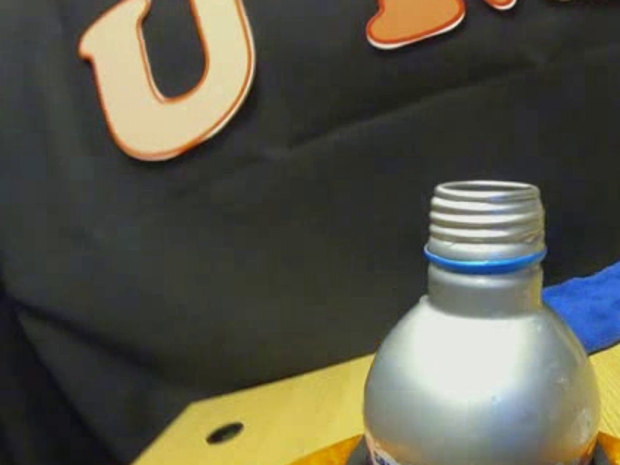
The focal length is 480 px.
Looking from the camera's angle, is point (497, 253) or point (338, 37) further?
point (338, 37)

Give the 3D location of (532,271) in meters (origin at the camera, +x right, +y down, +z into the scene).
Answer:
(0.047, 0.009, 0.090)

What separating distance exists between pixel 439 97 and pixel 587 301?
0.291 m

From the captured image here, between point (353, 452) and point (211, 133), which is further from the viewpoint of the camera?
point (211, 133)

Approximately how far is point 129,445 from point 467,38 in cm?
84.4

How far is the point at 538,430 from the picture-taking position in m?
0.079

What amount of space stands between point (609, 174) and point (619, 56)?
0.166 metres

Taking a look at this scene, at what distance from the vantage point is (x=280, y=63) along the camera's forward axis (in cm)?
50.9

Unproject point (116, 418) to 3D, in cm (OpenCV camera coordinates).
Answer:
(-35.0, 33.2, 68.2)

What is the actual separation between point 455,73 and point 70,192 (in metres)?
0.541

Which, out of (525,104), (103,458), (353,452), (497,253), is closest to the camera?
(497,253)

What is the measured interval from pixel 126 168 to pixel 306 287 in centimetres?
29.5

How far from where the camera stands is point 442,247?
9.5 centimetres

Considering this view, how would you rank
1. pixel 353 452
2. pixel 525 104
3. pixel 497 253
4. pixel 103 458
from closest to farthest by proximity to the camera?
1. pixel 497 253
2. pixel 353 452
3. pixel 525 104
4. pixel 103 458

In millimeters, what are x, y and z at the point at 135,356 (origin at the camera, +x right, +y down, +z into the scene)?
(-271, 195, 641)

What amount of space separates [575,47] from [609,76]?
56mm

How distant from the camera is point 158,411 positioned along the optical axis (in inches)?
25.91

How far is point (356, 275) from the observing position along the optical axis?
544 mm

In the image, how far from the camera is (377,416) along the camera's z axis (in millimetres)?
100

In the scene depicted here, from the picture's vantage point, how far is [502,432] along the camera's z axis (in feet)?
0.262

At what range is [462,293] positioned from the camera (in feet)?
0.306

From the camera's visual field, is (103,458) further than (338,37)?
Yes

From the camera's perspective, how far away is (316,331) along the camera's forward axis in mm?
571
